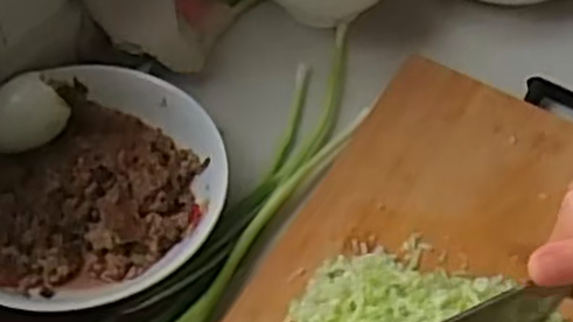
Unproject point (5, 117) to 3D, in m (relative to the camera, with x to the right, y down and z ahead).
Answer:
(-0.178, -0.027, 0.559)

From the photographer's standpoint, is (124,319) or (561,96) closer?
(124,319)

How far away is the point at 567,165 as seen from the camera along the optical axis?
59.0 centimetres

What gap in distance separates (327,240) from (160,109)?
0.503 feet

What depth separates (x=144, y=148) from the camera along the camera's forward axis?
0.571m

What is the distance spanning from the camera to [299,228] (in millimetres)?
555

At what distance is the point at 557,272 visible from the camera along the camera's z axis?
1.234 feet

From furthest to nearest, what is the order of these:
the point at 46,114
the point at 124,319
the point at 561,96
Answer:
the point at 561,96 → the point at 46,114 → the point at 124,319

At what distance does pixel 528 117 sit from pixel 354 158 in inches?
5.36

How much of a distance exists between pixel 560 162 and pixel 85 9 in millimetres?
358

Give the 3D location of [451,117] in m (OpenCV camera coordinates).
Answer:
(0.121, -0.032, 0.621)

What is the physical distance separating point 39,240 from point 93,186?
1.88 inches

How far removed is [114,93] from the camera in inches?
23.80

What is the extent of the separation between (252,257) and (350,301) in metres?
0.080

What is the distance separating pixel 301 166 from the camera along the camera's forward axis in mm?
595

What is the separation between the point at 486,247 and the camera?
0.545 meters

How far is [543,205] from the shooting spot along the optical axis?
1.851 ft

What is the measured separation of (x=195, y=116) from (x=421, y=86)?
172mm

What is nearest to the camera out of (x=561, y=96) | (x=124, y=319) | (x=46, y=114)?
(x=124, y=319)

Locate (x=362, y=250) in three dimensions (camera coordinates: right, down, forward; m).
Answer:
(0.049, 0.057, 0.541)

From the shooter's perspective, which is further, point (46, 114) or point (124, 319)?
point (46, 114)

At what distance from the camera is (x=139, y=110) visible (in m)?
0.605

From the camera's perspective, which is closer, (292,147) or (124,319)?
(124,319)
